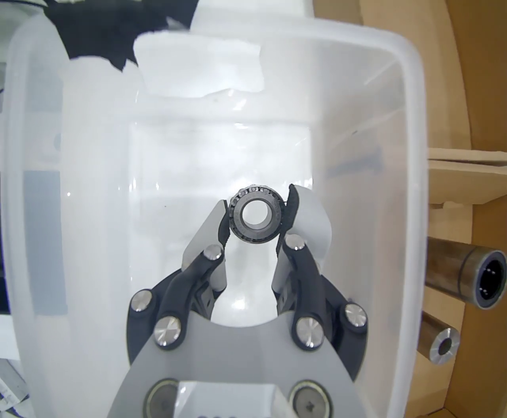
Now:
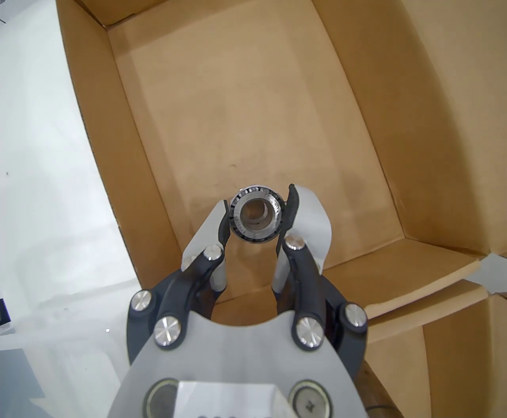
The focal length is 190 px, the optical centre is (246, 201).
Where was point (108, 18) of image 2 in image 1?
out of view
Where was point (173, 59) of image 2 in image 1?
out of view
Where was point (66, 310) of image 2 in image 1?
[168, 127]
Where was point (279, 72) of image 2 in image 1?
[419, 14]
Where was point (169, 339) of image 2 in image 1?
on the gripper
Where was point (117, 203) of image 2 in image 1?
[352, 4]
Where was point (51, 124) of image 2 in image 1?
out of view
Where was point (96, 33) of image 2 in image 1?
out of view
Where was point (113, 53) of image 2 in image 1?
out of view
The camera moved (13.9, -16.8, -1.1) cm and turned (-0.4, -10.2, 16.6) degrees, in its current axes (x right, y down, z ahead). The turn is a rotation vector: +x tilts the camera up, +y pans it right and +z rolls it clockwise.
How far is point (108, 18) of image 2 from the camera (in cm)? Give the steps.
In image 1: out of view, so can't triangulate
Depth by eye: about 16.8 cm
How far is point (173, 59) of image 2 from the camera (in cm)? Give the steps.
In image 1: out of view, so can't triangulate
Depth by eye: about 17.5 cm
